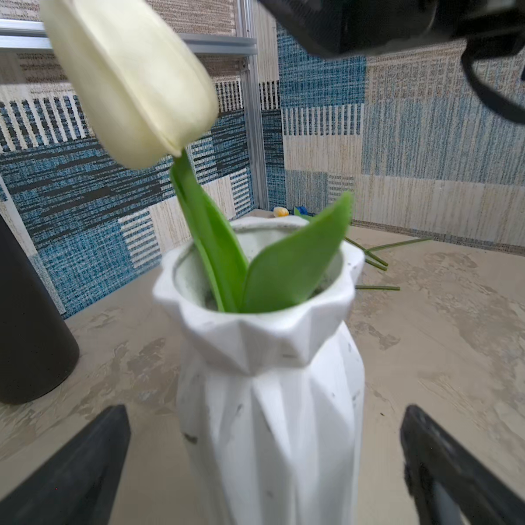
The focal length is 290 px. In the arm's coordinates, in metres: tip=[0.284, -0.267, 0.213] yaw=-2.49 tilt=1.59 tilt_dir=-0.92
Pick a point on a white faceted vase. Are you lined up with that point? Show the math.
White faceted vase: pixel (270, 396)
Where the gripper would land if it went straight down: (259, 423)
Error right in the image ≈ 0.005 m
Error up in the image ≈ 0.000 m
Image right, in the arm's axes = (cos(yaw), sin(yaw)) = (cos(-2.49), sin(-2.49)) = (-0.795, -0.606)
Image up, in the arm's axes = (-sin(yaw), cos(yaw)) = (0.606, -0.795)
Move = error right * image right + error up * image up = 0.005 * (-0.795, -0.606) + 0.000 * (0.606, -0.795) = (-0.004, -0.003) m
Target = tip + move = (0.284, -0.267) + (-0.004, -0.003) = (0.280, -0.270) m
Length of the move = sqrt((-0.004)^2 + (-0.003)^2) = 0.005 m
Lined up (within 0.02 m)? 0.005 < 0.02, so yes
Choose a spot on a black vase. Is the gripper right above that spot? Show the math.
Black vase: pixel (16, 337)
Where the gripper would land if it went straight down: (259, 423)
Error right in the image ≈ -0.285 m
Error up in the image ≈ 0.201 m
Image right, in the arm's axes = (cos(yaw), sin(yaw)) = (cos(-2.49), sin(-2.49)) = (-0.795, -0.606)
Image up, in the arm's axes = (-sin(yaw), cos(yaw)) = (0.606, -0.795)
Move = error right * image right + error up * image up = -0.285 * (-0.795, -0.606) + 0.201 * (0.606, -0.795) = (0.348, 0.013) m
Target = tip + move = (0.284, -0.267) + (0.348, 0.013) = (0.632, -0.254) m
Length of the move = sqrt(0.348^2 + 0.013^2) = 0.348 m
Lined up (within 0.02 m)? 0.348 >= 0.02, so no
